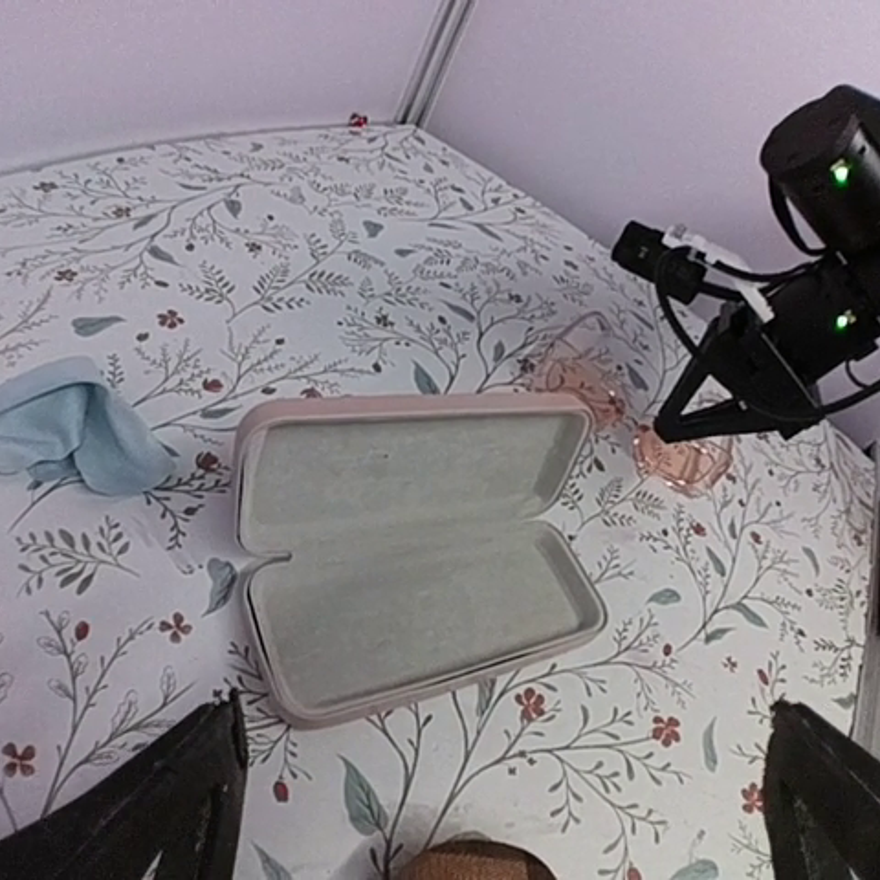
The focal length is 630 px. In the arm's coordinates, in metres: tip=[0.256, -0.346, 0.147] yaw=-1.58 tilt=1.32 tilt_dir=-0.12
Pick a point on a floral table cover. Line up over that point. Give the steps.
Floral table cover: at (231, 274)
Spot straight below the gripper: (334, 858)
Offset right in the image ≈ -0.135 m
Offset up in the image ≈ 0.318 m
Image right, in the arm's axes = (cos(yaw), sin(yaw)) = (cos(-1.58), sin(-1.58)) = (-0.009, -1.000)
Image up, in the arm's axes = (-sin(yaw), cos(yaw)) = (1.000, -0.009)
Move = offset right × image right + offset up × image up = -0.135 × (-0.009, -1.000) + 0.318 × (1.000, -0.009) = (0.319, 0.132) m
Goal = tip + move = (0.256, -0.346) + (0.319, 0.132) = (0.575, -0.214) m
Distance to move = √(0.319² + 0.132²) = 0.345 m
Lined up before the move (within 0.02 m)? 0.345 ≥ 0.02, so no
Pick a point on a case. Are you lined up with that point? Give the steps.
Case: at (415, 578)
Spot straight below the gripper: (334, 858)
Offset right in the image ≈ 0.018 m
Offset up in the image ≈ 0.130 m
Image right, in the arm's axes = (cos(yaw), sin(yaw)) = (cos(-1.58), sin(-1.58)) = (-0.009, -1.000)
Image up, in the arm's axes = (-sin(yaw), cos(yaw)) = (1.000, -0.009)
Move = offset right × image right + offset up × image up = 0.018 × (-0.009, -1.000) + 0.130 × (1.000, -0.009) = (0.130, -0.019) m
Goal = tip + move = (0.256, -0.346) + (0.130, -0.019) = (0.386, -0.365) m
Distance to move = √(0.130² + (-0.019)²) = 0.131 m
Lined up (within 0.02 m)? 0.131 ≥ 0.02, so no
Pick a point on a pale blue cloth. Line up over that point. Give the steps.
Pale blue cloth: at (52, 422)
Spot straight below the gripper: (334, 858)
Offset right in the image ≈ -0.165 m
Offset up in the image ≈ 0.140 m
Image right, in the arm's axes = (cos(yaw), sin(yaw)) = (cos(-1.58), sin(-1.58)) = (-0.009, -1.000)
Image up, in the arm's axes = (-sin(yaw), cos(yaw)) = (1.000, -0.009)
Move = offset right × image right + offset up × image up = -0.165 × (-0.009, -1.000) + 0.140 × (1.000, -0.009) = (0.141, 0.164) m
Goal = tip + move = (0.256, -0.346) + (0.141, 0.164) = (0.397, -0.182) m
Distance to move = √(0.141² + 0.164²) = 0.216 m
Lined up before the move (within 0.02 m)? 0.216 ≥ 0.02, so no
